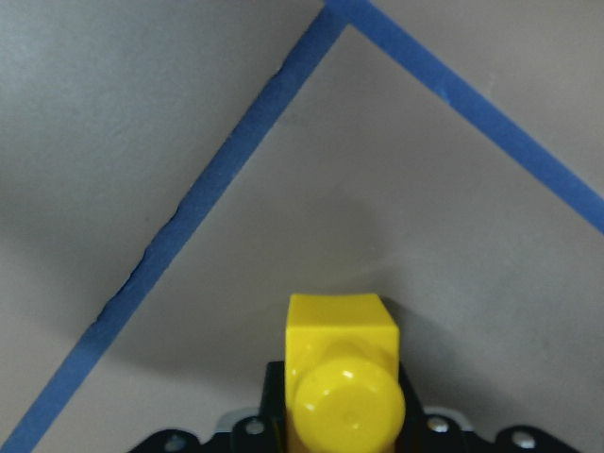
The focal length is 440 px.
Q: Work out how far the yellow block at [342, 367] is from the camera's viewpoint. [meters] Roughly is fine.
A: 0.11 meters.
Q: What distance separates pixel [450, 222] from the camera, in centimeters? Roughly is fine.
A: 16 centimeters.
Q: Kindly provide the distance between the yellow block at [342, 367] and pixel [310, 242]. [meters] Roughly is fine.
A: 0.06 meters.
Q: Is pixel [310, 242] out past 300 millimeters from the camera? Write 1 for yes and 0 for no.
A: 0
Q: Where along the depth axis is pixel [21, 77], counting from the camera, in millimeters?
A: 144 millimeters.
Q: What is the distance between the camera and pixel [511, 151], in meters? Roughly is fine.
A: 0.16 meters.
